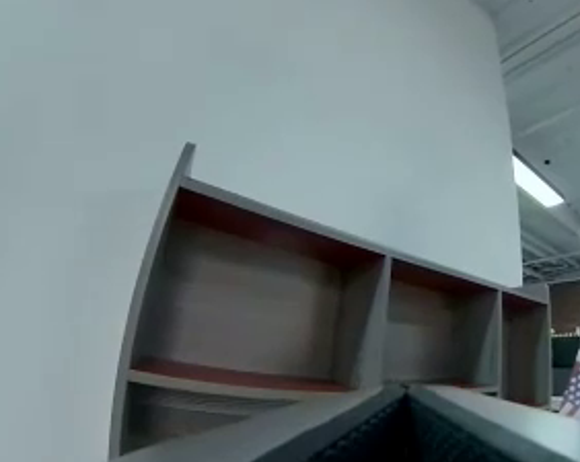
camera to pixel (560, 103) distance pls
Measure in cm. 163.1 centimetres
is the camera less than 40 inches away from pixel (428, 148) Yes
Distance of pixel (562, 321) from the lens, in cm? 381.9 centimetres
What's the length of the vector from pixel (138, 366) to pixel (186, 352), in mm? 117 millimetres
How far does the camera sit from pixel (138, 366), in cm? 33.9 centimetres
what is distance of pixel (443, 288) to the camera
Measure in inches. 23.9 inches
